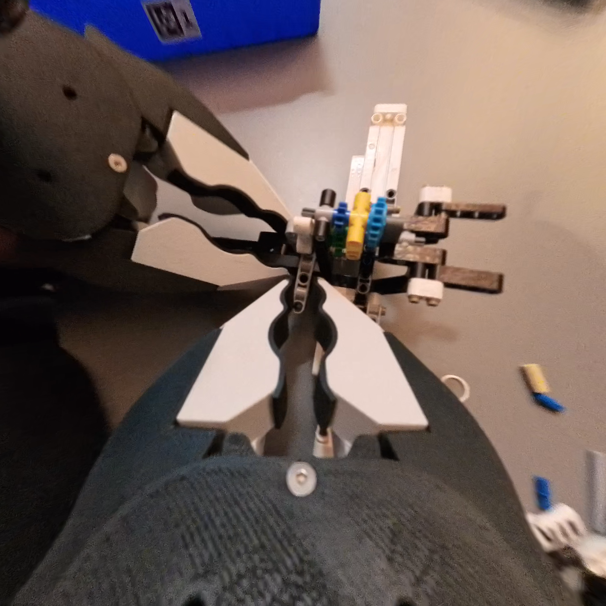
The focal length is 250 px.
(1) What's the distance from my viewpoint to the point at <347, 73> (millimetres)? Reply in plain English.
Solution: About 239mm.
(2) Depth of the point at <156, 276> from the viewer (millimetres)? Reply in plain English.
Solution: The depth is 115mm.
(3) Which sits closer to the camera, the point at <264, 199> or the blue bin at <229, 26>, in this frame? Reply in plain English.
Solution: the point at <264, 199>
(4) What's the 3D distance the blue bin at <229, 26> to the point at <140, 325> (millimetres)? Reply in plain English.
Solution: About 283mm, straight-line.
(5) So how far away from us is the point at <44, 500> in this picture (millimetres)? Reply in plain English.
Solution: The camera is 106mm from the point at <44, 500>.
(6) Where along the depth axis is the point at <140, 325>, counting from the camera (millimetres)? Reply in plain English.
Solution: Depth: 178mm.
